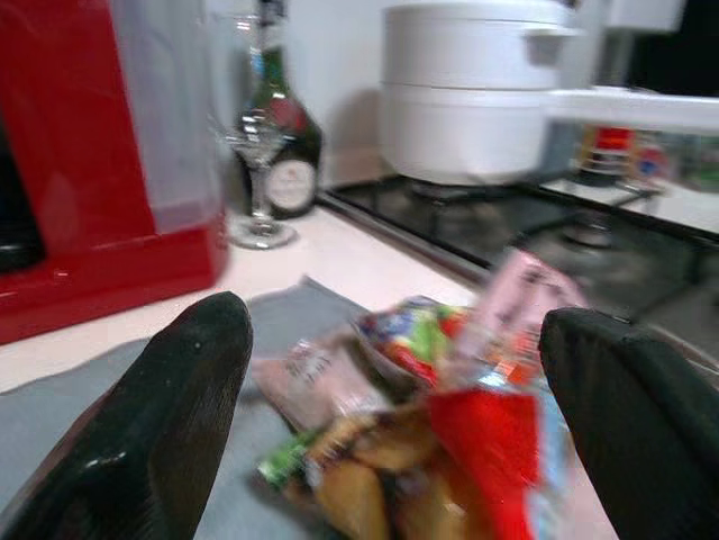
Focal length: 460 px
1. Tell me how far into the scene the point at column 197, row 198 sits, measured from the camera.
Depth: 0.324 m.
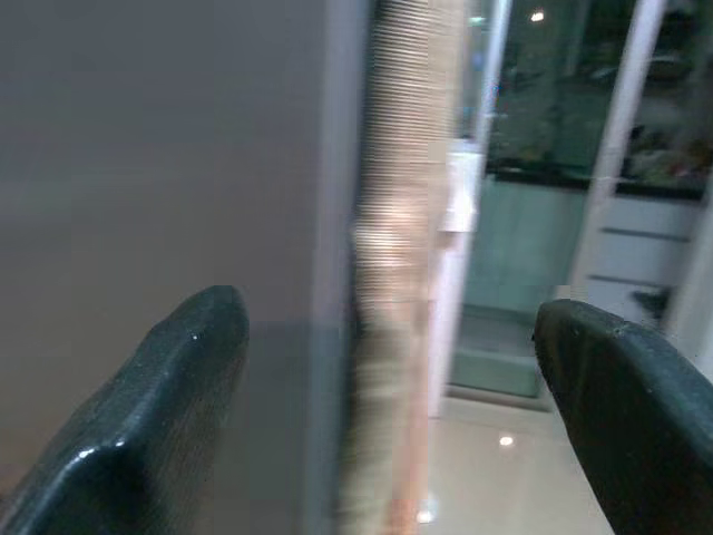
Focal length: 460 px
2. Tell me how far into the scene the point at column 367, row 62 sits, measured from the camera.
Depth: 0.182 m.
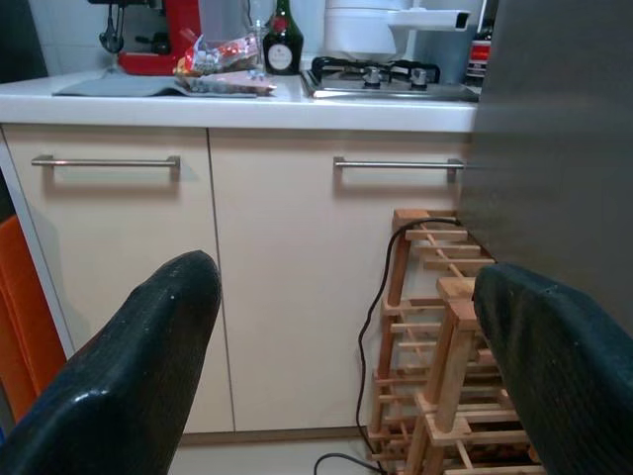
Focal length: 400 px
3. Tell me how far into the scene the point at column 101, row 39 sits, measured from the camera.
Depth: 0.848 m.
